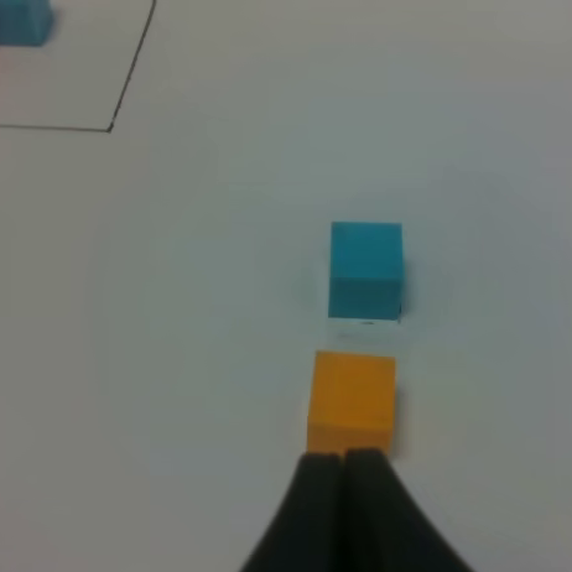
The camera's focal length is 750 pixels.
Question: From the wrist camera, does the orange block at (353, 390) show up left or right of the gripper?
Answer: right

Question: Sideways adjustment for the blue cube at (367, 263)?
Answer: right: 3.7 centimeters

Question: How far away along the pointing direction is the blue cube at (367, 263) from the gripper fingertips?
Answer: 28.5 centimeters

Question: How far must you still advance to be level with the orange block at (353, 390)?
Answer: 21.8 centimeters

